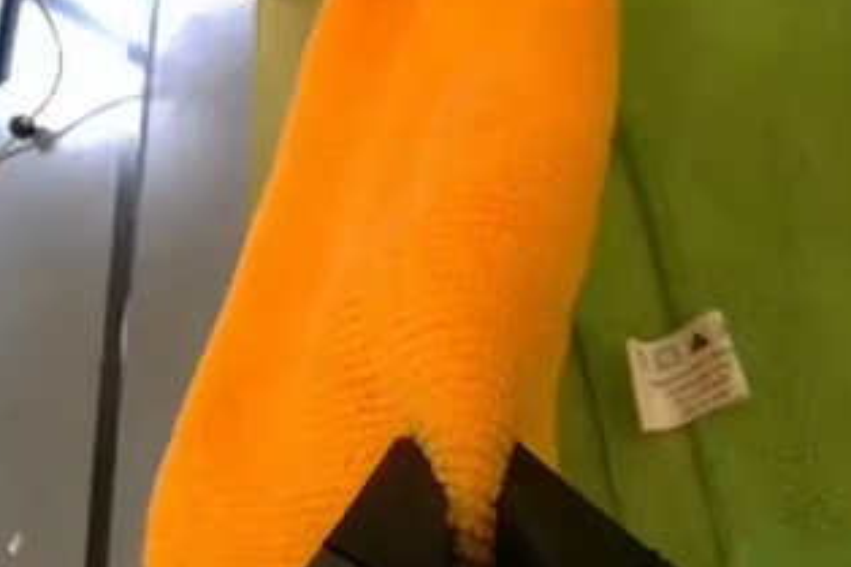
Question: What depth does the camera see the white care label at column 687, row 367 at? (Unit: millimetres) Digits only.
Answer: 185

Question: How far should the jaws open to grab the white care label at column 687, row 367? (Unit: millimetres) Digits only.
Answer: 22

